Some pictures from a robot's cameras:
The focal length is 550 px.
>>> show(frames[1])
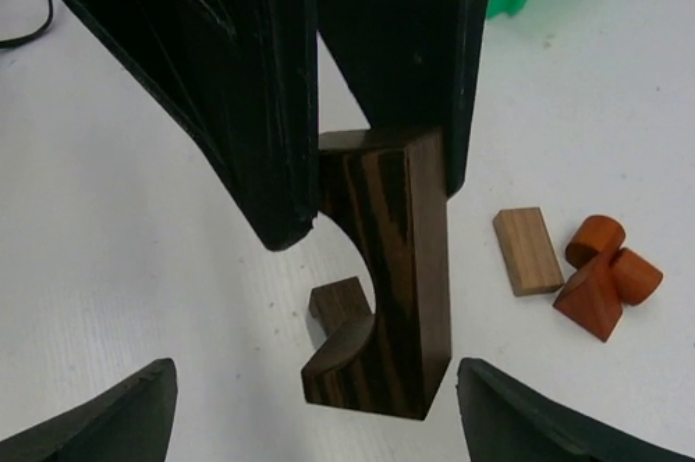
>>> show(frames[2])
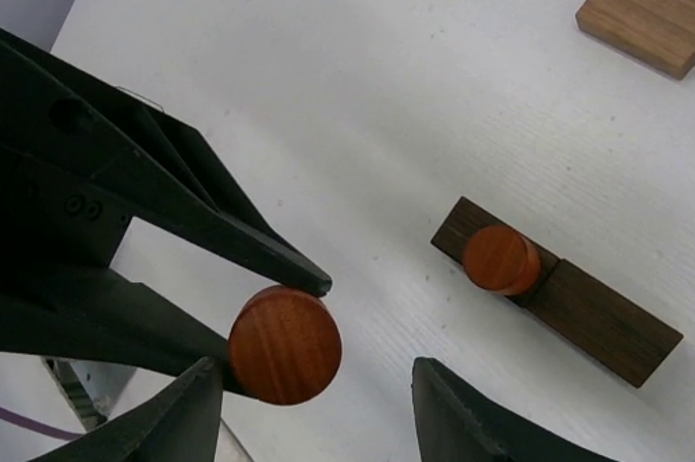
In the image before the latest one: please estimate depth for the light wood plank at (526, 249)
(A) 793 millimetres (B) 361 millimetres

B

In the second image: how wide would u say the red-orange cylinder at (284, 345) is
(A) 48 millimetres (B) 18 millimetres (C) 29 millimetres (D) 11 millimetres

C

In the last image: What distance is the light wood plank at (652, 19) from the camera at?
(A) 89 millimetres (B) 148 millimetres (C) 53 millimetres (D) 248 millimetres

D

